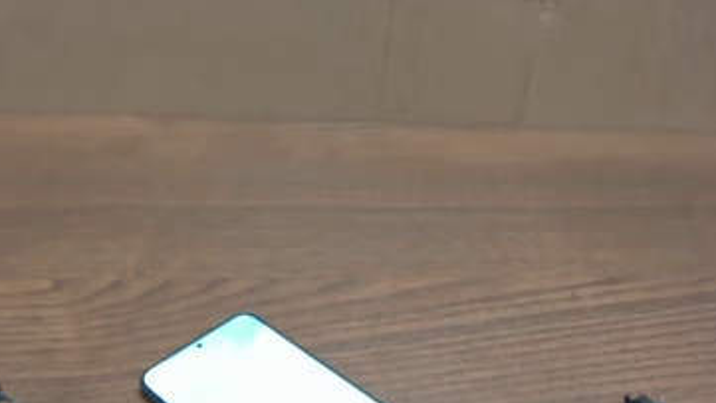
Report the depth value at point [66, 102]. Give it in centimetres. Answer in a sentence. Point [66, 102] lies at roughly 58.6 centimetres from the camera.
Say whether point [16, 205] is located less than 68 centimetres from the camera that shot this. yes
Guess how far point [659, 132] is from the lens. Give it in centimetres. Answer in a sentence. In camera coordinates, point [659, 132] has a depth of 69.6 centimetres.
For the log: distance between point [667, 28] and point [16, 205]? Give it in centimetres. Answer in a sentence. Taking depth into account, point [667, 28] and point [16, 205] are 60.8 centimetres apart.
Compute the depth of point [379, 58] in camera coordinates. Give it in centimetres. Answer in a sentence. In camera coordinates, point [379, 58] has a depth of 61.6 centimetres.
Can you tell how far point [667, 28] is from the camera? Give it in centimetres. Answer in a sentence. The distance between the lens and point [667, 28] is 64.9 centimetres.
